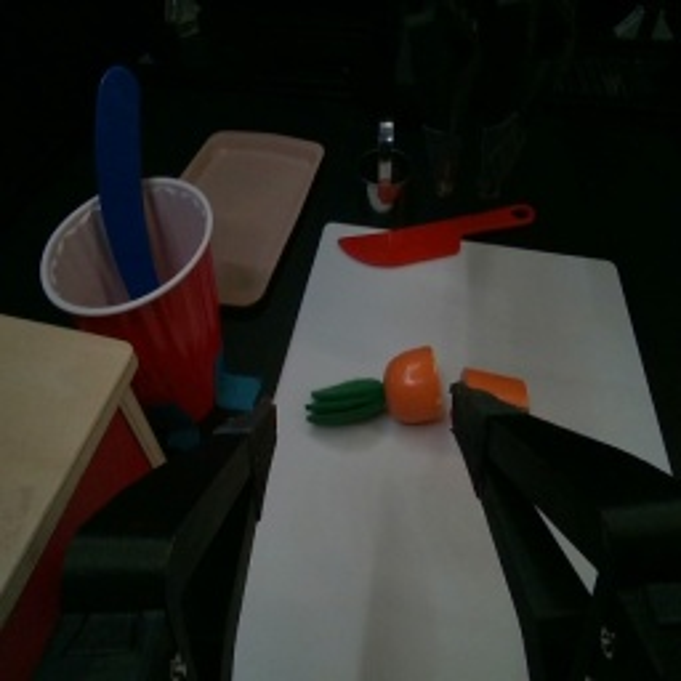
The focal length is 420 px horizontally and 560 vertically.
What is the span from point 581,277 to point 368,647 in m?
0.315

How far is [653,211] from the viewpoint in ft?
1.449

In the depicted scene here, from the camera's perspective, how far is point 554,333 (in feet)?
1.174

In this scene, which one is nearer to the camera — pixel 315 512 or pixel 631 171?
pixel 315 512

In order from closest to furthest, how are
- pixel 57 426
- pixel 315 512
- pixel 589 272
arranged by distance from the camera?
1. pixel 57 426
2. pixel 315 512
3. pixel 589 272

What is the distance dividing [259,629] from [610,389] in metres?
0.292

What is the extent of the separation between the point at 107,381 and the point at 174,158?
1.252ft

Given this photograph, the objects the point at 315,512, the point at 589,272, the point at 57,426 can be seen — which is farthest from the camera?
the point at 589,272

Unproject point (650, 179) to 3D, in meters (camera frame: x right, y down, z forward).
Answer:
(0.353, -0.141, 0.471)

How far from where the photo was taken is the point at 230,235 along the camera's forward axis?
0.434 meters

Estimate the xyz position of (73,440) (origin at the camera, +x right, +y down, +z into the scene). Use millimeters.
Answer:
(-117, 31, 180)

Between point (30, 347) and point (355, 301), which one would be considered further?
point (355, 301)

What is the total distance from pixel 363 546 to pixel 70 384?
18.2 cm

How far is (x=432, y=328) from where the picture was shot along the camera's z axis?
0.364 metres

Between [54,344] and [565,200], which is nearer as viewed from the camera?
[54,344]

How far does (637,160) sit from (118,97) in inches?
21.48

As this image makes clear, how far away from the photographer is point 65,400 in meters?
0.192

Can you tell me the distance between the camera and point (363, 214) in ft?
1.475

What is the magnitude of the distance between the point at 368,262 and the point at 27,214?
1.264 feet

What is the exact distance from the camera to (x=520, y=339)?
356mm

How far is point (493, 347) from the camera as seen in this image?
0.352 meters

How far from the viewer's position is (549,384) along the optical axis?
1.087 feet

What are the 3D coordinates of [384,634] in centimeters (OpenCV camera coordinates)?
(2.5, 12.9, 24.5)
